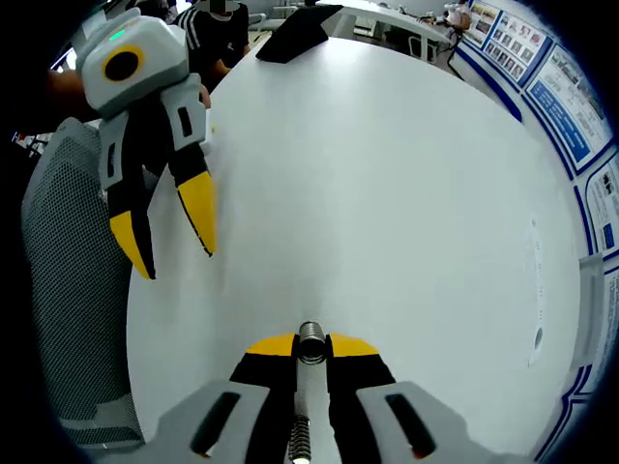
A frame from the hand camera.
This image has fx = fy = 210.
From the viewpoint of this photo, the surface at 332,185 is 18.9 cm away.
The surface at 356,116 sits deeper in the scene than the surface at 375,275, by 5.7 cm.
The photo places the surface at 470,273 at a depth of 17.2 cm.
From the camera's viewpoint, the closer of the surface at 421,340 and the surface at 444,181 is the surface at 421,340.
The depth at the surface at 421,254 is 17.4 cm.
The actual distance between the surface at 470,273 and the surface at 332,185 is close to 17.8 cm.
